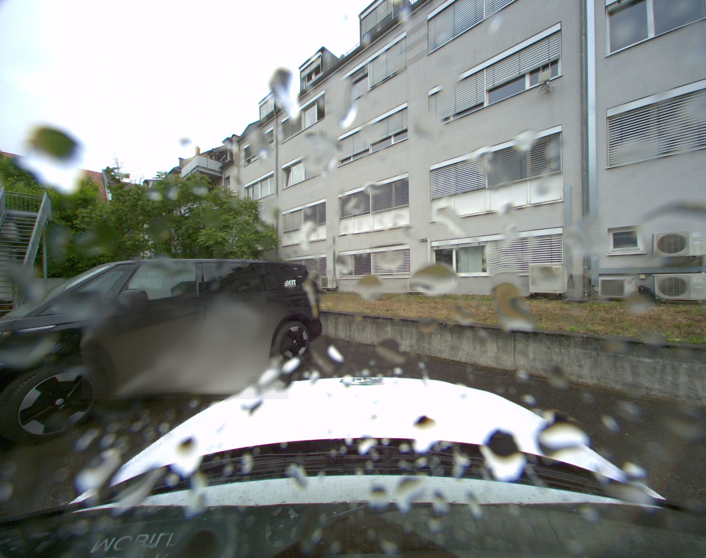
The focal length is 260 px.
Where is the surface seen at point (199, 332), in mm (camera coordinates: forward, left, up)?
(3649, 2193, -751)

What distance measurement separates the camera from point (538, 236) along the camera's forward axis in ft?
27.7

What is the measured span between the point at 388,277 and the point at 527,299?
5585mm

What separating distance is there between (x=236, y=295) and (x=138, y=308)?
3.86 ft

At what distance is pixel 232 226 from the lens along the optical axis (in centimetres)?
1425

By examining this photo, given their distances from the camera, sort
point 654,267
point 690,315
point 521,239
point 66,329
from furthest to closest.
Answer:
point 521,239 > point 654,267 > point 690,315 > point 66,329

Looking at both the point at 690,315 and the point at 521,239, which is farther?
the point at 521,239

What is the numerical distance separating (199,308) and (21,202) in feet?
59.5

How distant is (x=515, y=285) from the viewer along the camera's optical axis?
8809mm

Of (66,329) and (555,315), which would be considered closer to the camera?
(66,329)

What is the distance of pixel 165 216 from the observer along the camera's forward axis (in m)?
13.7

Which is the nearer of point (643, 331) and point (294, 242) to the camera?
point (643, 331)

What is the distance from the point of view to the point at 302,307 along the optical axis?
505 cm

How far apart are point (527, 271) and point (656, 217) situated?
10.2 ft

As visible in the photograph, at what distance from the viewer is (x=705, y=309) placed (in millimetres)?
5096

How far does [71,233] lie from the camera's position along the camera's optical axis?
47.2 ft

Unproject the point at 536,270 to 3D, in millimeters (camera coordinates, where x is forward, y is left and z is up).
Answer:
(8074, -5450, 200)

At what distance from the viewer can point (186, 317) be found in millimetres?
3622

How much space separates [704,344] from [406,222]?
940 cm

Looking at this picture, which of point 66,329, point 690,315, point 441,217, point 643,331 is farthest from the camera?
point 441,217

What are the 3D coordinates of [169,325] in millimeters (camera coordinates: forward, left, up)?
(3457, 2474, -619)

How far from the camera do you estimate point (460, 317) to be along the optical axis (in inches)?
204

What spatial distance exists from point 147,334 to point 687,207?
37.3 ft
